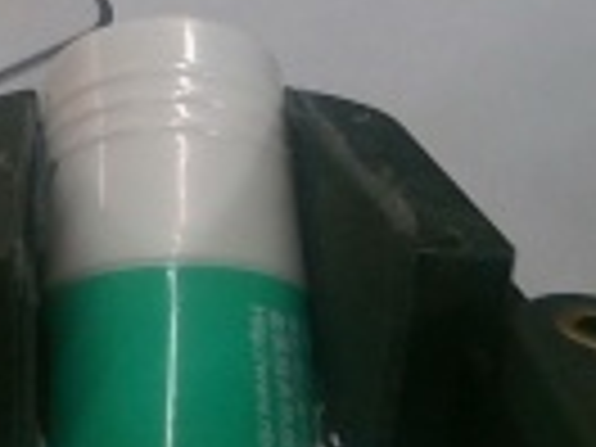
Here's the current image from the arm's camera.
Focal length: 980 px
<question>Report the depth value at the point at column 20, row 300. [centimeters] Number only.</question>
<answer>7.5</answer>
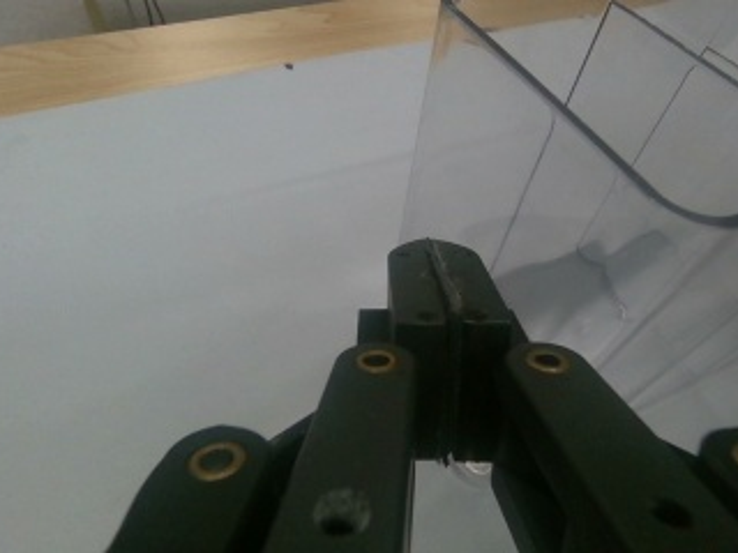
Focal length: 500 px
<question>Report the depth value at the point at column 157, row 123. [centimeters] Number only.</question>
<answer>21.8</answer>
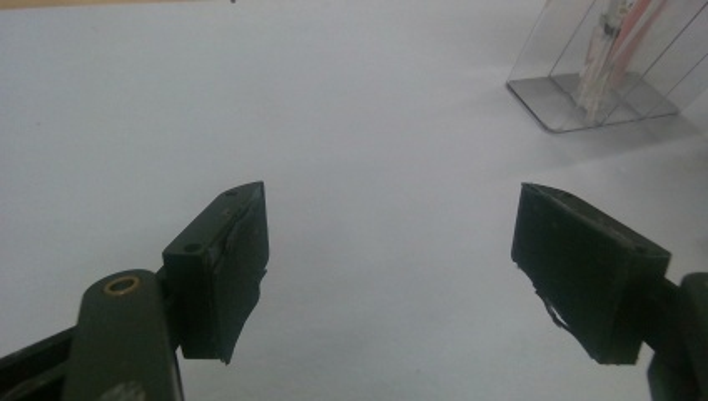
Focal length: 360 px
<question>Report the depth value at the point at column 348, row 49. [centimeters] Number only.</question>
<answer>27.6</answer>
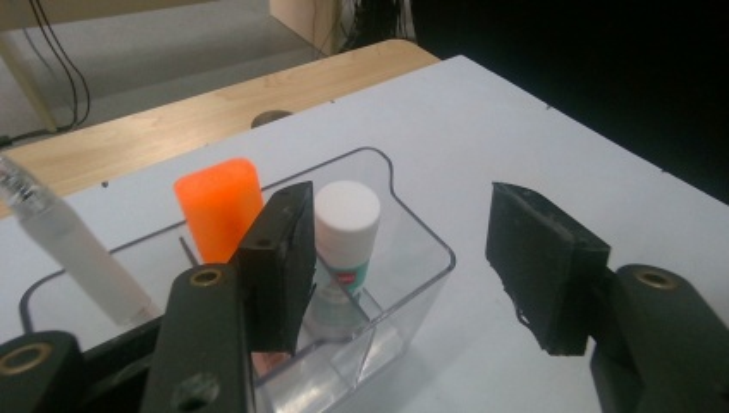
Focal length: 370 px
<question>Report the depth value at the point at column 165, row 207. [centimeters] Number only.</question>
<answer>25.5</answer>
